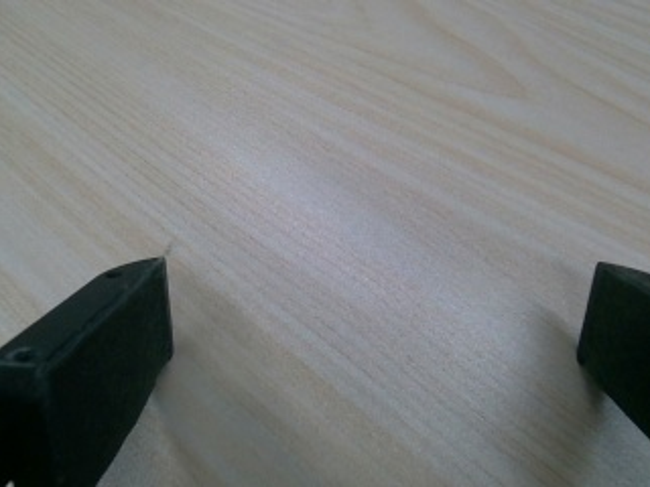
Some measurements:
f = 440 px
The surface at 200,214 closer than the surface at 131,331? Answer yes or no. No.
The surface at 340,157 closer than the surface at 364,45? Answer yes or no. Yes.
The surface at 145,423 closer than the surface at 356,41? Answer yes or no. Yes.
